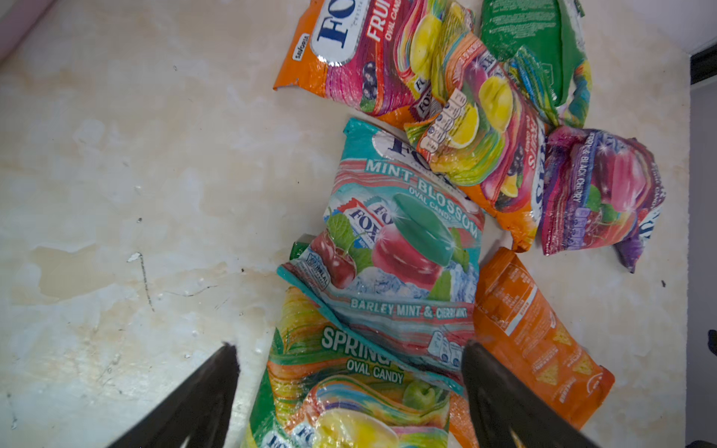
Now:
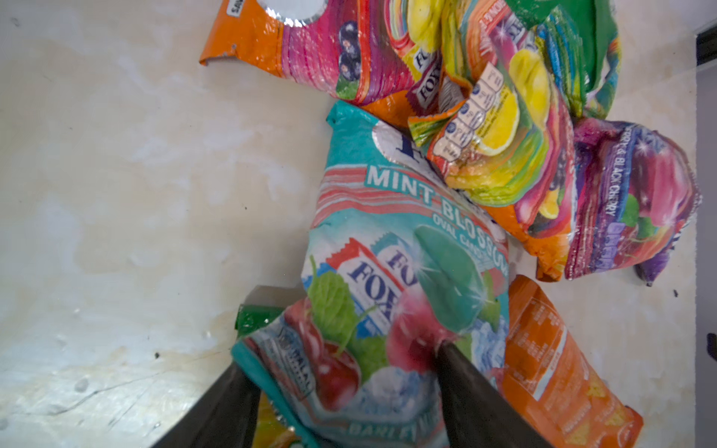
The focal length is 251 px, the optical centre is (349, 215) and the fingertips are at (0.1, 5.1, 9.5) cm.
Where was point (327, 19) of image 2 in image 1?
[355, 61]
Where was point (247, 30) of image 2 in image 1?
[305, 69]
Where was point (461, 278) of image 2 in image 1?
[428, 226]
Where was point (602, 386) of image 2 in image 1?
[570, 338]
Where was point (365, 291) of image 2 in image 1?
[359, 224]
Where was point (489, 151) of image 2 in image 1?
[457, 145]
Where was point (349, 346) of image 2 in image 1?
[349, 252]
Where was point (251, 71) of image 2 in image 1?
[305, 94]
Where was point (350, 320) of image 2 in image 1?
[350, 237]
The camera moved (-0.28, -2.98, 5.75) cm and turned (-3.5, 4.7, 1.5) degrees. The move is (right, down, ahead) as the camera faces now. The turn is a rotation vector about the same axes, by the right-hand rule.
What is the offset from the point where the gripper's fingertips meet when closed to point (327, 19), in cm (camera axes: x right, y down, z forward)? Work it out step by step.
Same point in image 1: (355, 61)
Lens distortion: small, but non-square pixels can throw off triangulation
Depth by eye: about 11.7 cm
Right of the camera: about -1.0 cm
Down from the camera: about -8.5 cm
Offset = (right, down, depth) - fingertips = (-1.0, -8.5, 11.7) - (0.1, 5.1, 9.5) = (-1.1, -13.6, 2.2) cm
Would the fingertips close on that exact spot? no
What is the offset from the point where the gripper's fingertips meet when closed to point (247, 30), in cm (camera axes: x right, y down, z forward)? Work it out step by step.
Same point in image 1: (305, 69)
Lens distortion: small
With the camera's turn undone = (305, 69) rotated by (3.5, -4.7, -1.5) degrees = (277, 46)
Disparity in x = 277 - 247 = 30 px
Pixels from centre = 277 - 349 = -72 px
Depth = (focal length * move right - pixels from centre * move ahead) / disparity = (251 * (-0.28) - (-72) * 5.75) / 30 = (-70.28 - (-414)) / 30 = 343.72 / 30 = 11.5 cm
Right of the camera: about -4.7 cm
Down from the camera: about -7.9 cm
Offset = (right, down, depth) - fingertips = (-4.7, -7.9, 11.5) - (0.1, 5.1, 9.5) = (-4.8, -13.0, 2.0) cm
Would the fingertips close on that exact spot? no
